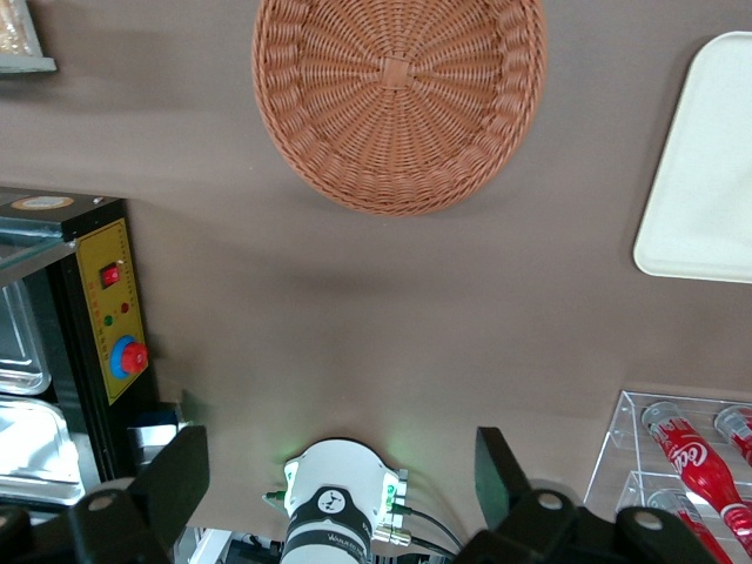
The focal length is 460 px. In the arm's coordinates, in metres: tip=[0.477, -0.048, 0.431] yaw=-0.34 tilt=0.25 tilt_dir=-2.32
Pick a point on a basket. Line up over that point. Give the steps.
Basket: pixel (397, 102)
Spot straight below the gripper: (399, 206)
Gap right in the picture ≈ -0.005 m
Gap up in the picture ≈ 0.107 m
Picture right, in the arm's axes = (cos(yaw), sin(yaw)) = (cos(-0.34), sin(-0.34)) = (0.943, -0.333)
Picture up, in the arm's axes = (-sin(yaw), cos(yaw)) = (0.333, 0.943)
Move = gap right × picture right + gap up × picture up = -0.005 × (0.943, -0.333) + 0.107 × (0.333, 0.943) = (0.031, 0.103) m
Target = tip + move = (0.477, -0.048) + (0.031, 0.103) = (0.508, 0.055) m
Distance to move = √(0.031² + 0.103²) = 0.108 m
Lined up before moving (within 0.02 m)? 0.108 ≥ 0.02, so no
